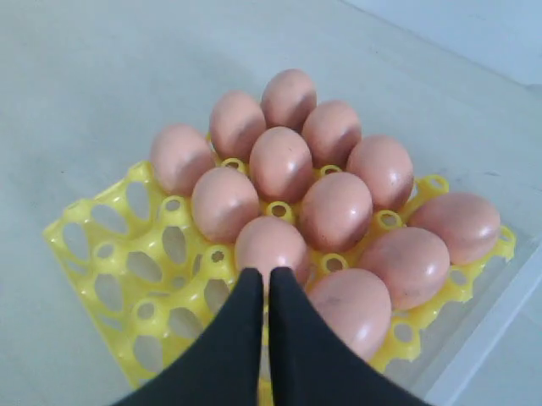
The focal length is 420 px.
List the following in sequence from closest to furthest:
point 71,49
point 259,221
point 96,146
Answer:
point 259,221 → point 96,146 → point 71,49

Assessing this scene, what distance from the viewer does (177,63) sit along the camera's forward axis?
0.451 metres

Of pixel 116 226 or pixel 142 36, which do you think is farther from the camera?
pixel 142 36

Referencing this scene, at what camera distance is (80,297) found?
254 mm

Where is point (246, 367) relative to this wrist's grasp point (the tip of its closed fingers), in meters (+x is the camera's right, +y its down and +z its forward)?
(-0.003, -0.001, -0.049)

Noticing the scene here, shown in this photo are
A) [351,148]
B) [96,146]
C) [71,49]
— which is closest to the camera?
[351,148]

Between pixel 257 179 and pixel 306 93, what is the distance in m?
0.086

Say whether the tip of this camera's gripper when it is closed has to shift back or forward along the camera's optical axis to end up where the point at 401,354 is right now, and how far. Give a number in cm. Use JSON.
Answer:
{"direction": "forward", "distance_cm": 10.6}

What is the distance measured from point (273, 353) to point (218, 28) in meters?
0.455

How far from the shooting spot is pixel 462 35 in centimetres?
43.3

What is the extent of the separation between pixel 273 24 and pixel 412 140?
22.8 centimetres

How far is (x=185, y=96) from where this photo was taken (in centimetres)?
41.8

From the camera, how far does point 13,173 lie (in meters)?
0.360

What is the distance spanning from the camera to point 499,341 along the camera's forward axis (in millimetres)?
269

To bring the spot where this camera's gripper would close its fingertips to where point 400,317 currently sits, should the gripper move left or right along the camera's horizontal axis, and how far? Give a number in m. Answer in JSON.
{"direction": "right", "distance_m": 0.076}

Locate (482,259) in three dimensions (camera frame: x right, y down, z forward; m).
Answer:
(0.133, 0.046, 0.262)

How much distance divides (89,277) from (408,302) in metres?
0.193

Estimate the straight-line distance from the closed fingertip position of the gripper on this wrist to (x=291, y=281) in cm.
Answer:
1.6

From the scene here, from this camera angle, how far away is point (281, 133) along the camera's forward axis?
0.920ft

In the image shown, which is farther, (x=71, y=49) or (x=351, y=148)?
(x=71, y=49)

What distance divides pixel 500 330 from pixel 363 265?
0.109m

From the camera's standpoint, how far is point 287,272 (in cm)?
11.3

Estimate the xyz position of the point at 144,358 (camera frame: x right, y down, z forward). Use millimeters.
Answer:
(-75, 104, 252)

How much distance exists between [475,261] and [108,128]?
1.062ft

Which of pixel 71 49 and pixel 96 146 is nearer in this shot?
pixel 96 146

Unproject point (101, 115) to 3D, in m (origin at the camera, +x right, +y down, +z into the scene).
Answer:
(-0.161, -0.067, 0.403)

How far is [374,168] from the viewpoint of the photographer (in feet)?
0.893
